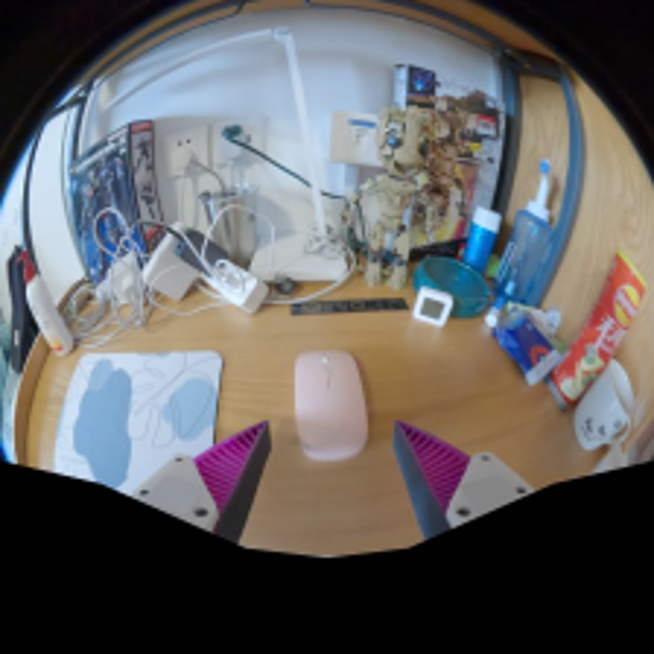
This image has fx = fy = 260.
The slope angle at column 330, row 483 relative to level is 0 degrees.
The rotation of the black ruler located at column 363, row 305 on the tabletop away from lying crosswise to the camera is 6 degrees.
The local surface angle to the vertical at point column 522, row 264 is 12 degrees.
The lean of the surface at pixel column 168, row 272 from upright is 2 degrees.
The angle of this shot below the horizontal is 44 degrees.
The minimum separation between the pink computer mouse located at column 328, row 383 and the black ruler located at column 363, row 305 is 3 inches.
